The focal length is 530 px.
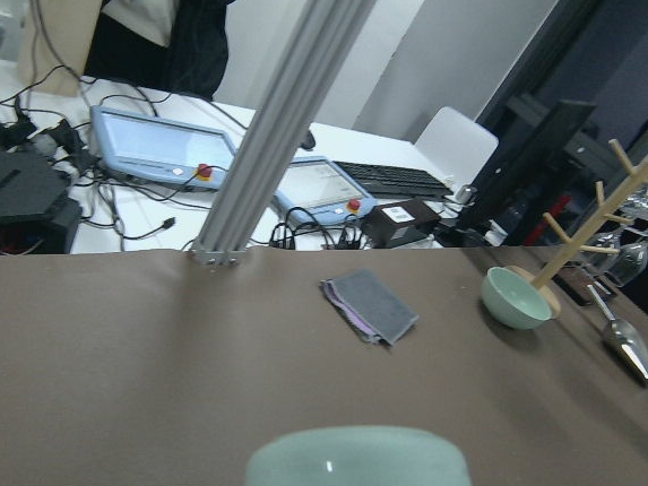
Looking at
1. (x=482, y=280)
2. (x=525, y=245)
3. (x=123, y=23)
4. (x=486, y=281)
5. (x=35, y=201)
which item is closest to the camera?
(x=35, y=201)

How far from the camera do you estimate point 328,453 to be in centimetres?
14.4

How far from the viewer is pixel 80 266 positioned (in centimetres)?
58.7

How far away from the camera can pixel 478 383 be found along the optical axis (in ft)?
2.552

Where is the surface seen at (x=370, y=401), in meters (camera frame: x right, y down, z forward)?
(0.056, 0.194, 0.639)

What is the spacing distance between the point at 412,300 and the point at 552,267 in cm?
39.5

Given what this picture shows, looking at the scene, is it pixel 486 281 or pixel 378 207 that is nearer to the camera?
pixel 486 281

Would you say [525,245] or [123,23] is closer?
[123,23]

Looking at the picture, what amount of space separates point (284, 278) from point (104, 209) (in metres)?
0.331

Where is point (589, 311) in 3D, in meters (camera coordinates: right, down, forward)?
(0.613, 0.158, 1.217)

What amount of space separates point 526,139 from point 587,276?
1.592ft

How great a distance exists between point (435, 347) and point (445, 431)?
0.161 metres

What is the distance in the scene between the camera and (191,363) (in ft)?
1.814

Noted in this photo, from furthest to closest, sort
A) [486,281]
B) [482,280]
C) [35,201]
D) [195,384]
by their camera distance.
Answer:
[482,280] → [486,281] → [35,201] → [195,384]

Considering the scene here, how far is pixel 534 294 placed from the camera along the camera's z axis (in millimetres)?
1023

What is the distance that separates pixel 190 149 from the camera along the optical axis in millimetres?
1078

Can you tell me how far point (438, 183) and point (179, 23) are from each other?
88.4cm

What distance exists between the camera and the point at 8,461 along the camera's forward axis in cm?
39.5

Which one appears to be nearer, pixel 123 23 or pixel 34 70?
pixel 34 70

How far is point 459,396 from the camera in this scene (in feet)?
2.397

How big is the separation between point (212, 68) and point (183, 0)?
184mm

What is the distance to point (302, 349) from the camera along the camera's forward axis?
653mm

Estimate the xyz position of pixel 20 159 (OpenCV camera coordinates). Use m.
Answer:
(-0.373, -0.102, 0.644)
